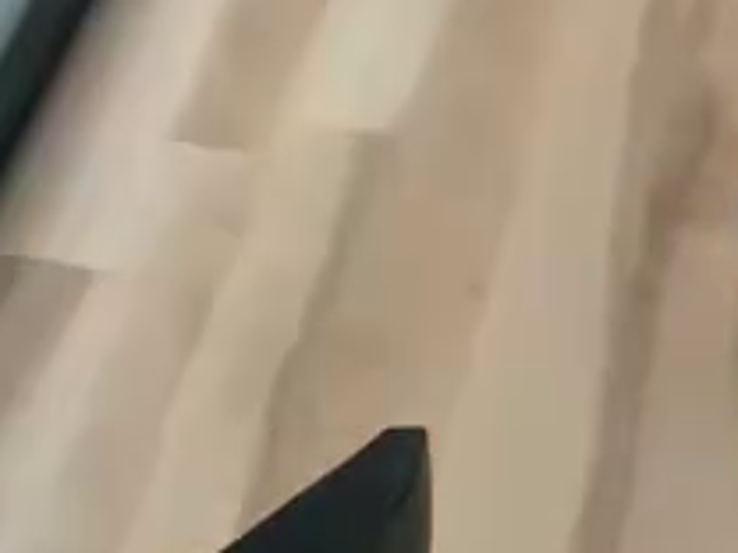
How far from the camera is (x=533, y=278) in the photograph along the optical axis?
36.2 cm

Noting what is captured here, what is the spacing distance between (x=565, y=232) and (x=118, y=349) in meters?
0.15

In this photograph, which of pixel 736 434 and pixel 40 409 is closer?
pixel 736 434

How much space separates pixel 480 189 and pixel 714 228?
0.08 m

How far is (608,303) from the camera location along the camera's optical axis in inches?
13.85

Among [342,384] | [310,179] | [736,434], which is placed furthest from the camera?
[310,179]

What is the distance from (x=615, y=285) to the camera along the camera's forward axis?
0.35 meters

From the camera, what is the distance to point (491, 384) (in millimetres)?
348

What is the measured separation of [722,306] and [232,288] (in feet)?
0.52

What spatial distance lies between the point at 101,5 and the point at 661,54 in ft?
0.72

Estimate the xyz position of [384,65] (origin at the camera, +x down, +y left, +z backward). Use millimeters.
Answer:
(-76, -7, -419)

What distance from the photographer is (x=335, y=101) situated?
41.6 cm

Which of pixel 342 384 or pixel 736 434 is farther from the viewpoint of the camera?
pixel 342 384

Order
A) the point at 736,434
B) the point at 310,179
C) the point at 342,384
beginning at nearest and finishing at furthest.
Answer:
the point at 736,434 < the point at 342,384 < the point at 310,179

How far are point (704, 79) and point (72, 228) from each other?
8.85 inches

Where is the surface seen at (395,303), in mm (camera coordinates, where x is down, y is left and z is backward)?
(9, -10, -370)

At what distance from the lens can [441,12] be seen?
16.68 inches

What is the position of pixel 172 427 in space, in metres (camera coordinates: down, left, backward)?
(0.047, 0.060, -0.368)

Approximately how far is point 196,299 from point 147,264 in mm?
24

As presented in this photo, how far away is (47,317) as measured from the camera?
39.9 centimetres

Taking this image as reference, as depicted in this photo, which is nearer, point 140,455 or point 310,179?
point 140,455

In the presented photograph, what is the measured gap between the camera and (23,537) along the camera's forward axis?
1.189 feet

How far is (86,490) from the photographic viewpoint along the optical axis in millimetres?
365
